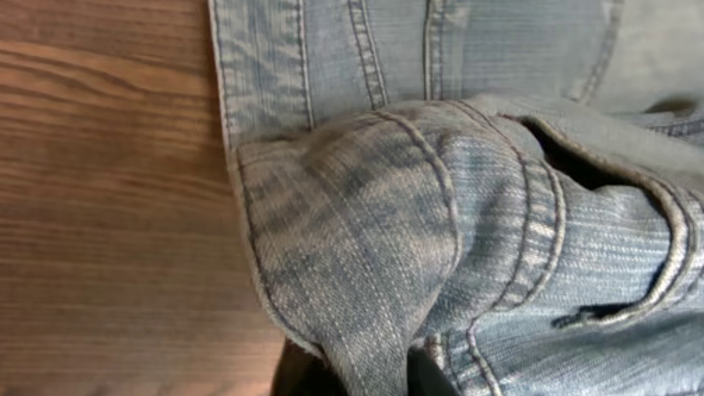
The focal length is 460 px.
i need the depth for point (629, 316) 8.0 inches
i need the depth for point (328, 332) 3.5 inches
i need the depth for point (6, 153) 8.1 inches
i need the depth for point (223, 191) 9.1 inches
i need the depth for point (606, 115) 10.5 inches
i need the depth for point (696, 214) 7.5 inches
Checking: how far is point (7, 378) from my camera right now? 8.8 inches
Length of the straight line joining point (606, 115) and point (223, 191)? 8.9 inches
